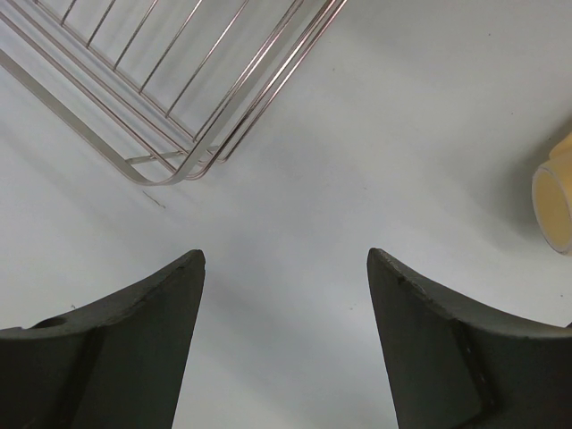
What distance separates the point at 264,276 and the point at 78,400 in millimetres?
225

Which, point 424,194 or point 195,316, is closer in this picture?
point 195,316

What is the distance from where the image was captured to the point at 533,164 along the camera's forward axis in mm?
239

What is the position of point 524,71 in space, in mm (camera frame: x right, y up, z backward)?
(161, 98, -235)

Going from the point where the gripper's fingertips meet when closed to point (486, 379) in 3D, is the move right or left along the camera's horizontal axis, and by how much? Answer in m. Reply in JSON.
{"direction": "right", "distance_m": 0.037}

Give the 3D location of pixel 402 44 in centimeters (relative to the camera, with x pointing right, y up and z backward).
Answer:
(8.1, 12.3, -24.8)

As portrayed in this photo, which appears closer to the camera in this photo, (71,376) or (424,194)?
(71,376)

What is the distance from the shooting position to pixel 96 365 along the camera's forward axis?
64mm

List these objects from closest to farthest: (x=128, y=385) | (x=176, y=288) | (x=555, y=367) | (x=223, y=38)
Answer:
(x=555, y=367) < (x=128, y=385) < (x=176, y=288) < (x=223, y=38)

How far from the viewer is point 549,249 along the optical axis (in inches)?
9.53

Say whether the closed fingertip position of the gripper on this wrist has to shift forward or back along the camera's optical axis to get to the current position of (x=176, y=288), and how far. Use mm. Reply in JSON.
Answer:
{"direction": "back", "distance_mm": 40}

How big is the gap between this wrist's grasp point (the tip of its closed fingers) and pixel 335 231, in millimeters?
126

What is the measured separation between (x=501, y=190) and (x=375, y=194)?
3.49 inches

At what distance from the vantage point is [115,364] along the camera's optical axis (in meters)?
0.07

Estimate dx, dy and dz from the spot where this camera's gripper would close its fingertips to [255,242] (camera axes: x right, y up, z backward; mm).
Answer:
(-28, -6, -134)

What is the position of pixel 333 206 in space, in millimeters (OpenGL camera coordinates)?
(33, 6, -269)

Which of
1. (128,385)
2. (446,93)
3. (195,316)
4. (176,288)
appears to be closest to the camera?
(128,385)

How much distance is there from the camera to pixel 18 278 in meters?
0.33

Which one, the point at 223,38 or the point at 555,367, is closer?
the point at 555,367

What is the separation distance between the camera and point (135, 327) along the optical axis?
8.0cm

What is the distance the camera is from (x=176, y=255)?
0.30 meters

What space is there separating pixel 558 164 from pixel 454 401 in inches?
7.41

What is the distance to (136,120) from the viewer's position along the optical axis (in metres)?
0.29

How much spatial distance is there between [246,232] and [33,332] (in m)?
0.22

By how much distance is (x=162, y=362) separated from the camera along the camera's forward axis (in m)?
0.10

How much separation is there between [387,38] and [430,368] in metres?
0.24

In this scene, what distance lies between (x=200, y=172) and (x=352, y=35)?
0.510ft
